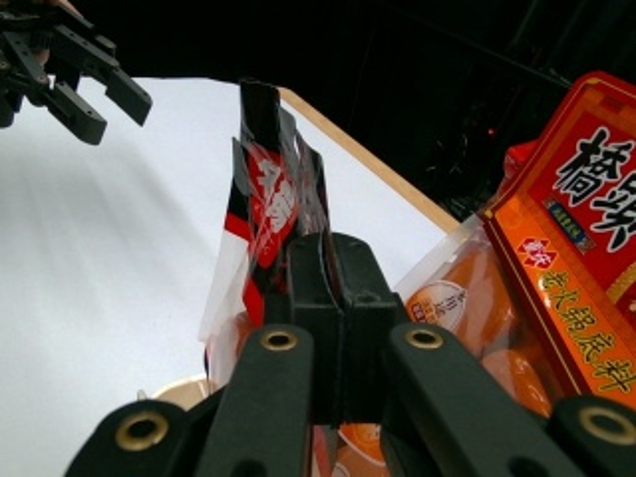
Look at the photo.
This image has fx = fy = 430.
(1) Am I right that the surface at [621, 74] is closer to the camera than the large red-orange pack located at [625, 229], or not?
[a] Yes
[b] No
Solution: [b] No
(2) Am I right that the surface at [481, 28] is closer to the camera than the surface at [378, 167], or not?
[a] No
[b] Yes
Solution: [a] No
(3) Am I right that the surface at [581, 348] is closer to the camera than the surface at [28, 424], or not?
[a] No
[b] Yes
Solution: [b] Yes
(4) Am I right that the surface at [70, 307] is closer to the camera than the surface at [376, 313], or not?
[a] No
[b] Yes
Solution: [a] No
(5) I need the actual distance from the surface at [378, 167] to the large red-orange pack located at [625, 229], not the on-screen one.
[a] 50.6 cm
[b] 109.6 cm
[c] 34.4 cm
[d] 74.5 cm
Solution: [a] 50.6 cm
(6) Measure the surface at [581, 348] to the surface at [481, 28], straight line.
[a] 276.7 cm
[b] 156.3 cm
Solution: [b] 156.3 cm
